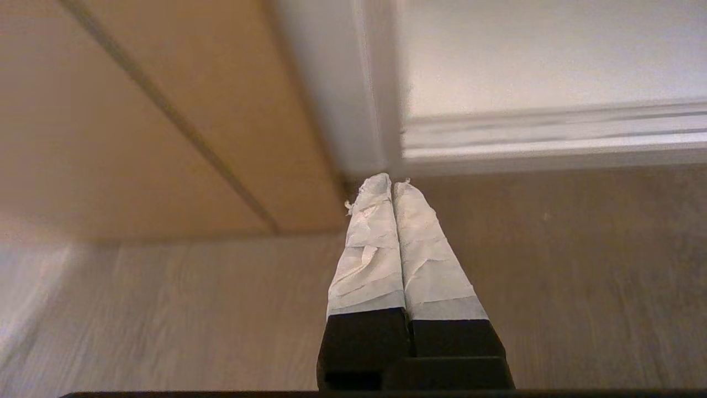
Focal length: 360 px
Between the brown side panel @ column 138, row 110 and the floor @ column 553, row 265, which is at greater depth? The floor, I'd say.
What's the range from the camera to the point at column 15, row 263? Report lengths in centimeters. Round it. It's roughly 89 centimeters from the lens.
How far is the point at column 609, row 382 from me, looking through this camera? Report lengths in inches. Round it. About 23 inches from the camera.
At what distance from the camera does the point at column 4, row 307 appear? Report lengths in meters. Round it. Somewhere near 0.84 meters.
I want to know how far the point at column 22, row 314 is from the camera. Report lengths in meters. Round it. Looks like 0.83 meters.
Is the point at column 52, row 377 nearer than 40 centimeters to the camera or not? nope
